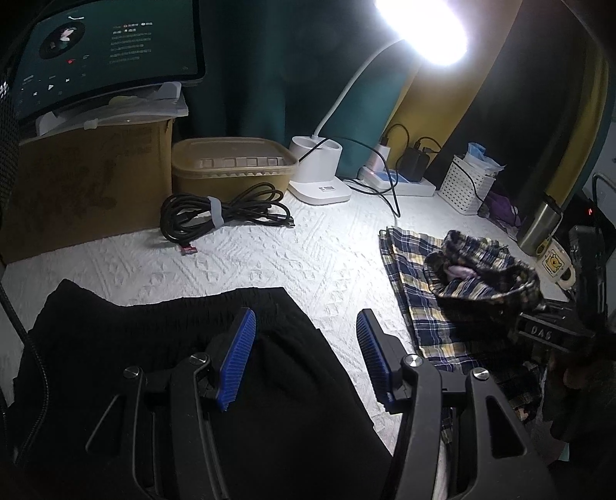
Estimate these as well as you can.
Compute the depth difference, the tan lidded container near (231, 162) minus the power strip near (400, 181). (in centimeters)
-17.5 cm.
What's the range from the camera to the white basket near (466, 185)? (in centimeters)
42.0 cm.
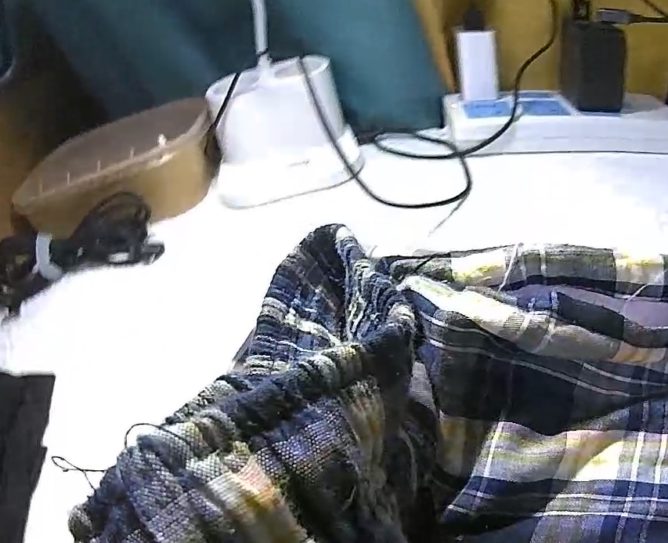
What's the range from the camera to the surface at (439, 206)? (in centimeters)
29.0 cm.
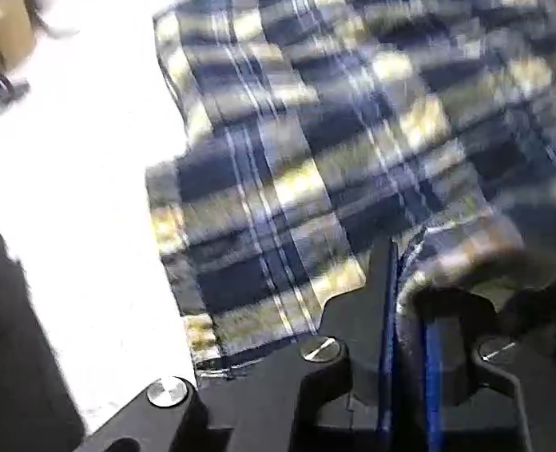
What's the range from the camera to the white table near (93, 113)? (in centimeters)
24.8 cm.
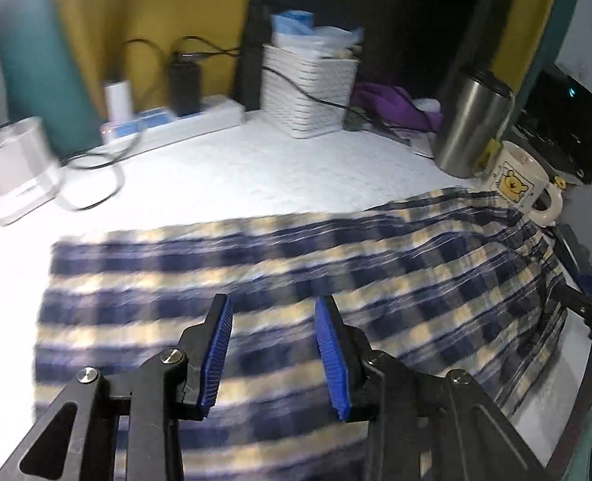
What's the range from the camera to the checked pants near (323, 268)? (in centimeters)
20.9 cm.
